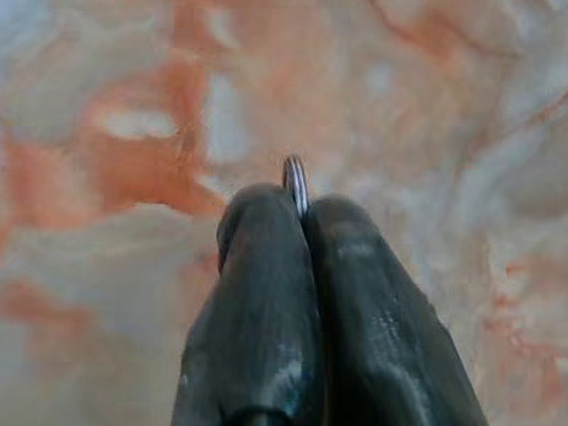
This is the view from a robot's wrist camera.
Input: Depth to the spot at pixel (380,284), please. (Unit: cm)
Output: I'd estimate 6.4 cm.
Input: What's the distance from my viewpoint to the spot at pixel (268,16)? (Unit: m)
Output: Maybe 0.195 m.
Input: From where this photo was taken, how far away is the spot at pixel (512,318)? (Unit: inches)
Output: The depth is 13.6 in.
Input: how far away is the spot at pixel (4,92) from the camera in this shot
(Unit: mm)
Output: That's 170 mm.
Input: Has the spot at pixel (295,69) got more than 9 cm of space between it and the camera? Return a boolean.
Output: True
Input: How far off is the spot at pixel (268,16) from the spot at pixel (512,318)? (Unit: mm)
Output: It's about 271 mm.
